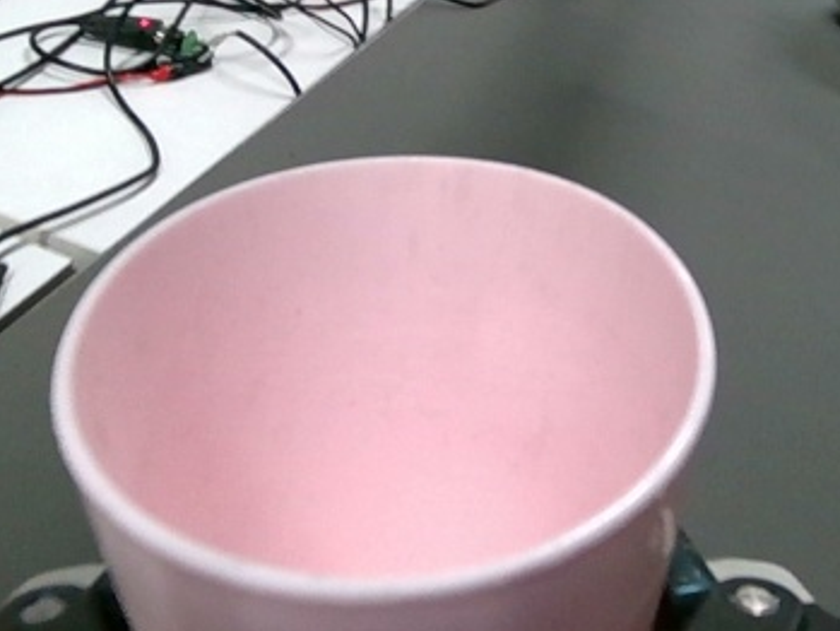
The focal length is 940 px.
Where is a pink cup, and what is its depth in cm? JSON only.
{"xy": [381, 408], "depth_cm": 15.5}
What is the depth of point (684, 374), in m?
0.113
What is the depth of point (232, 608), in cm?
8.5
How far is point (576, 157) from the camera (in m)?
0.725
